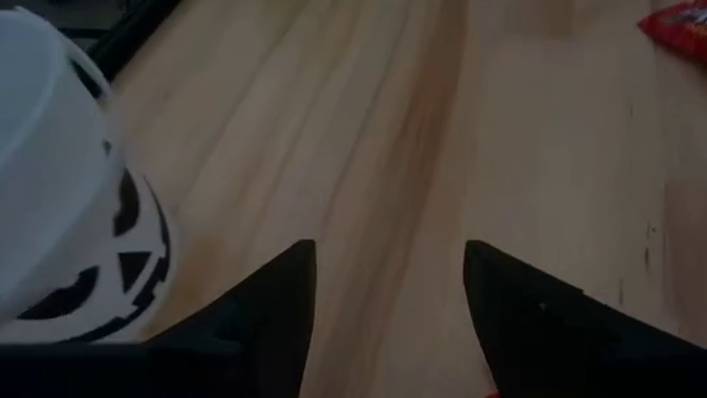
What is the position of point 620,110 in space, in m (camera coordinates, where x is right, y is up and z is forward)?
(0.149, 0.050, 0.231)

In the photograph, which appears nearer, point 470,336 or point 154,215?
point 470,336

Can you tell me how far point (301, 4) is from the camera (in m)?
0.352

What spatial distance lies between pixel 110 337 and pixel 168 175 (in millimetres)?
107

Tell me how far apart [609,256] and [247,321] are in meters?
0.182

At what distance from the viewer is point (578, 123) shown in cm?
23.2

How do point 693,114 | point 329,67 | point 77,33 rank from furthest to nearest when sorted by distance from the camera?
point 77,33 → point 329,67 → point 693,114

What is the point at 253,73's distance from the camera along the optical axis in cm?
31.1

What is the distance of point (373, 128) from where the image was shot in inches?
10.19

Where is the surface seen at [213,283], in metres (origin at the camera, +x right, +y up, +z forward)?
(-0.073, -0.044, 0.220)

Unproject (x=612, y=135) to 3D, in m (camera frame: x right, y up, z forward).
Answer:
(0.139, 0.034, 0.224)

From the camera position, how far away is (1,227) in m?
0.133

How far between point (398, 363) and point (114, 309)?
128 mm

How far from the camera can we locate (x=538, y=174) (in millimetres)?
219

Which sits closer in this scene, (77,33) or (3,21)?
(3,21)

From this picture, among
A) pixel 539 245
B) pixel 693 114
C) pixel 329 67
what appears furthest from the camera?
pixel 329 67

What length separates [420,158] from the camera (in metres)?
0.239

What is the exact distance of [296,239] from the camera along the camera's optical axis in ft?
0.740

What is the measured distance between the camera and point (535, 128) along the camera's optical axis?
236mm

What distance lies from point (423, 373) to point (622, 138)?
16.1 centimetres

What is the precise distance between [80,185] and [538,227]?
0.197 meters

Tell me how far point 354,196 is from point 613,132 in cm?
14.5

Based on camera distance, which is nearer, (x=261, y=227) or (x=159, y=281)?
(x=159, y=281)
